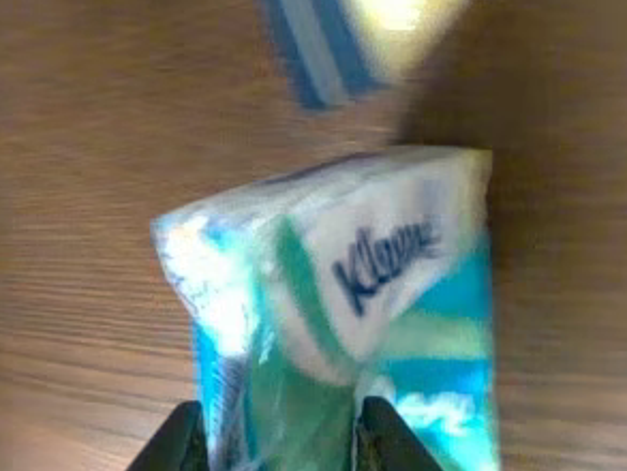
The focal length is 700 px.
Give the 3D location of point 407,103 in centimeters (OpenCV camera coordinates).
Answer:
(1.7, -2.4, 12.5)

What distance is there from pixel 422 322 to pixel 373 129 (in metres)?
0.04

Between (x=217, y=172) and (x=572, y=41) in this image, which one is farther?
(x=217, y=172)

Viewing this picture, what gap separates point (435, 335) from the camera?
11.2cm

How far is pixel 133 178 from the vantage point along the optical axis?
0.18 metres

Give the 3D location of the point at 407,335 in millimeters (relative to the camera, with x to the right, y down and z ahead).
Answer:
(14, 15, 109)

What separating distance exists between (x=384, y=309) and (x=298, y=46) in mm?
40

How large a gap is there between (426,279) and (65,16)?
130mm

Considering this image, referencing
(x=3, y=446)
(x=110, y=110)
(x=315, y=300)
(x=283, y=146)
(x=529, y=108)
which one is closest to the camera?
(x=315, y=300)

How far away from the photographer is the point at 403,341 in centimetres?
10.9

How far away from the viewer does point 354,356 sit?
0.306 feet

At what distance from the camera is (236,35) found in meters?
0.14

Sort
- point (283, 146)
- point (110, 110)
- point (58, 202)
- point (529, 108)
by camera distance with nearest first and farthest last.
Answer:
point (529, 108), point (283, 146), point (110, 110), point (58, 202)

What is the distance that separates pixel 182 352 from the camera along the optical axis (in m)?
0.19

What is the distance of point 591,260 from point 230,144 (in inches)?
3.15

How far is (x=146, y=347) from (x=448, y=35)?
0.12 meters

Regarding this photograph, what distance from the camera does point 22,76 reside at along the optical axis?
20.1cm

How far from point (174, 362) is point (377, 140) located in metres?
0.09

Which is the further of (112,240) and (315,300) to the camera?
(112,240)

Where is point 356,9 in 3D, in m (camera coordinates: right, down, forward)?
(0.006, -0.033, 0.100)

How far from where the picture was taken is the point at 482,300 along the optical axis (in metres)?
0.12

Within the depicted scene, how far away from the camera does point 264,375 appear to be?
0.278ft

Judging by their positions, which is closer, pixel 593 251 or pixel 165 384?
pixel 593 251
